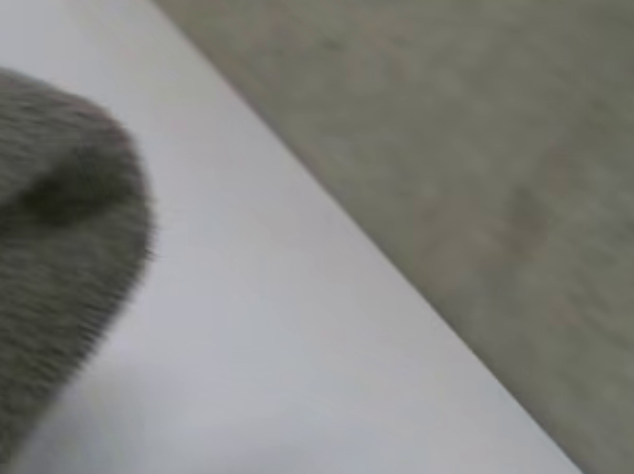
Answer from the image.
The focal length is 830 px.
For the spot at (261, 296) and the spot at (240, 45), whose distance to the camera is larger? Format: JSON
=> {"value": "spot at (240, 45)"}
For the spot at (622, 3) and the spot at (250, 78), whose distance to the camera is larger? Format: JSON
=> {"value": "spot at (250, 78)"}
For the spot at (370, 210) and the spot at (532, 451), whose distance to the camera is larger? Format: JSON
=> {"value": "spot at (370, 210)"}
